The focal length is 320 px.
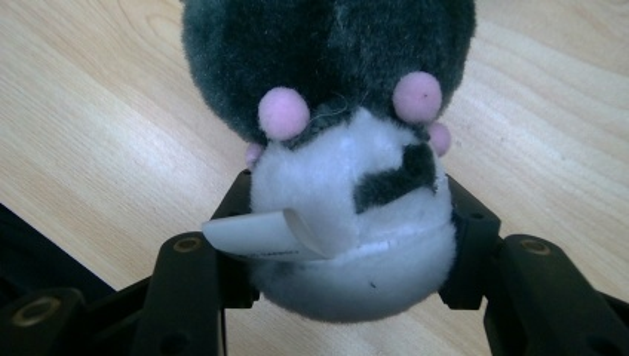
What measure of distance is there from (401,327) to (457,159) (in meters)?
0.096

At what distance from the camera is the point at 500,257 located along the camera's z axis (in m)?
0.068

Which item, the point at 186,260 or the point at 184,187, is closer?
the point at 186,260

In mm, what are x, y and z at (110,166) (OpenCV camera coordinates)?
(-116, -6, 182)

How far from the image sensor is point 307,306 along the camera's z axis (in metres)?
0.062

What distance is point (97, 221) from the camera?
0.184 m

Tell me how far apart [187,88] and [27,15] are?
0.101m

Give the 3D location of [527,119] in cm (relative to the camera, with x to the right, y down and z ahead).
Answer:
(11.2, -3.1, 16.8)

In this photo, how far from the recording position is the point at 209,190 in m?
0.180

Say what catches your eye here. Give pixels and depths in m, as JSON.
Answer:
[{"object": "small plush toy", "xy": [341, 184], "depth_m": 0.055}]

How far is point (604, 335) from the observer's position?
46 mm

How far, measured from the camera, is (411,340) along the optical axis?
176 mm

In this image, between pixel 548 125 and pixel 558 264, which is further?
pixel 548 125

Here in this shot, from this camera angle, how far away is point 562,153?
0.168 m

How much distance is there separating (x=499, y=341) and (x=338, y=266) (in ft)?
0.124

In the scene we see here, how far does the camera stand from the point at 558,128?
16.7 centimetres

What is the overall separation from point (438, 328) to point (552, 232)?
0.080 meters
